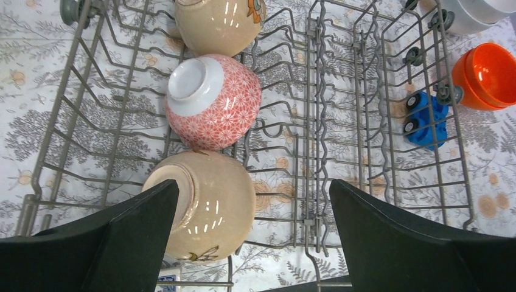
Input: What is the projected distance from the fingertips to the pink patterned bowl near (x=213, y=91) along the approach direction, in cm? Roughly is fine. Use a full sentence.
Output: Counting only the direction the gripper points, the pink patterned bowl near (x=213, y=91) is ahead of the jaw tips by 12 cm.
Input: sideways offset the pink patterned bowl near (x=213, y=91) vs gripper
Measure in cm. Roughly is fine. Use a full sentence.
Output: With respect to the gripper tips, the lateral displacement of the pink patterned bowl near (x=213, y=91) is 4 cm left.
